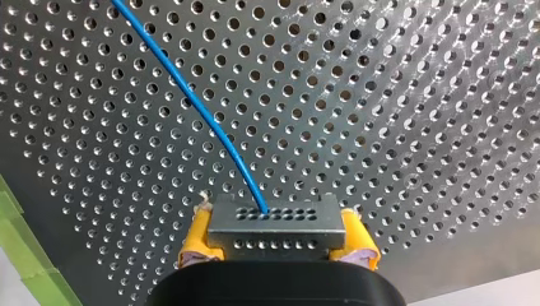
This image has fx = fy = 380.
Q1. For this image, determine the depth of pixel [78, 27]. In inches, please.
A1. 11.4 in.

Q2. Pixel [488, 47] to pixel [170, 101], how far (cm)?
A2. 24.4 cm.

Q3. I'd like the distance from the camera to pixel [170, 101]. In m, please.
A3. 0.309 m.

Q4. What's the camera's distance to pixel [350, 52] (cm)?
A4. 28.8 cm.

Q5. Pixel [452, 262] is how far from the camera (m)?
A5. 0.355 m.

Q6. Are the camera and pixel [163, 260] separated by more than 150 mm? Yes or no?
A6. Yes.

